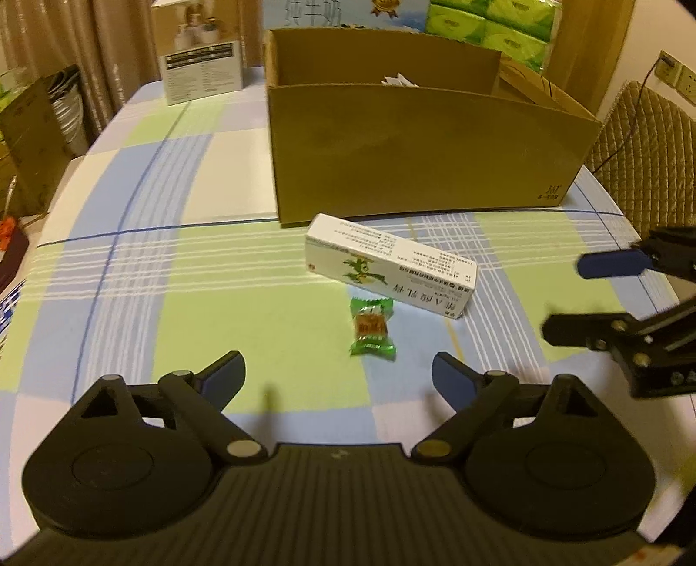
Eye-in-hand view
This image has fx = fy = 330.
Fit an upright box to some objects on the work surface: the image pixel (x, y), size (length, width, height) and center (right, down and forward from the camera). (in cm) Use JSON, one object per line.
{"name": "white medicine box", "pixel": [421, 275], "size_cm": [12.3, 2.9, 3.7], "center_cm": [2.9, -1.1, 23.7]}

